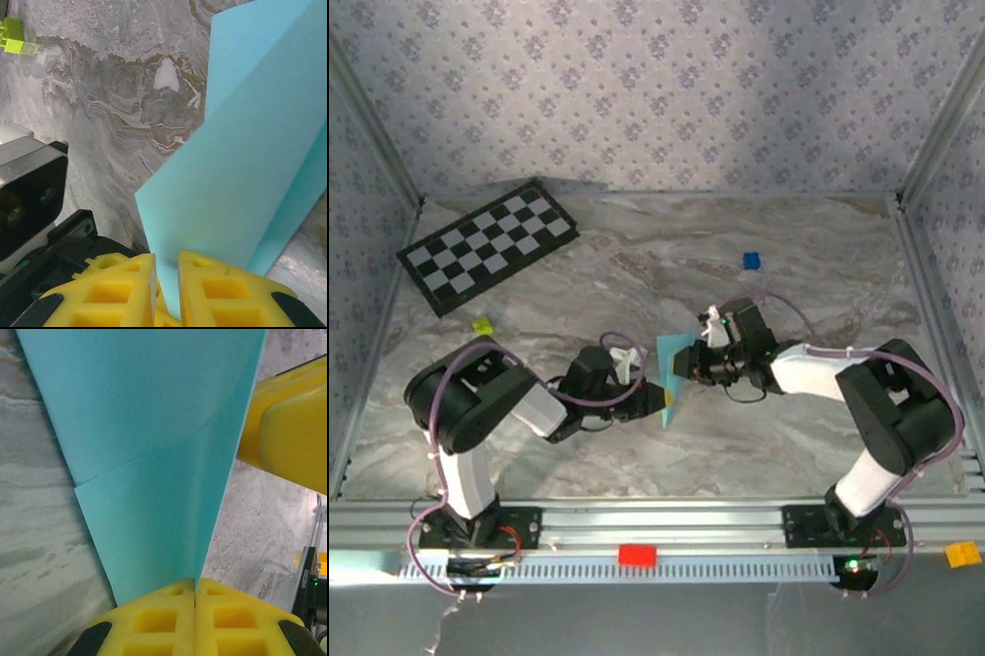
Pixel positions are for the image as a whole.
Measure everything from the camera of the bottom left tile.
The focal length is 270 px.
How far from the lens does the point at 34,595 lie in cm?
6.6

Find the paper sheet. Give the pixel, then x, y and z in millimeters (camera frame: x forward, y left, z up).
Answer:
[151, 431], at (86, 4, 19)

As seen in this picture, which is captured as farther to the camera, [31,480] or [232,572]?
[232,572]

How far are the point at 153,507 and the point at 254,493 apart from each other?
0.436ft

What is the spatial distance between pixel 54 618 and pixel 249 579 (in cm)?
14.8

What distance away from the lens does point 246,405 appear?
0.072m

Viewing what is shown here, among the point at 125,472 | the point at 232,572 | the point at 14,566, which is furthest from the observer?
the point at 232,572

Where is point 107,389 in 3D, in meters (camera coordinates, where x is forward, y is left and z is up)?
(0.076, 0.015, 0.029)

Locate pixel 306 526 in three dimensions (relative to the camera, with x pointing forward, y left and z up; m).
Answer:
(0.403, -0.226, -0.053)

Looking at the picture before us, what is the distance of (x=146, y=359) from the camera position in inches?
3.15

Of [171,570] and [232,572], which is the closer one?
[171,570]

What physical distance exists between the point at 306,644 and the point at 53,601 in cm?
6.0

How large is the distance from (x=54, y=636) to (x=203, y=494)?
0.191 ft

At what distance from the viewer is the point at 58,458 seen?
0.072m

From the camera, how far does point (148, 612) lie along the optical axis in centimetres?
7.2

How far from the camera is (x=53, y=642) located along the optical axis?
0.227ft

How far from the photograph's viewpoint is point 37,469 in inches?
2.65

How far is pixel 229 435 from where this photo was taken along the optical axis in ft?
0.251
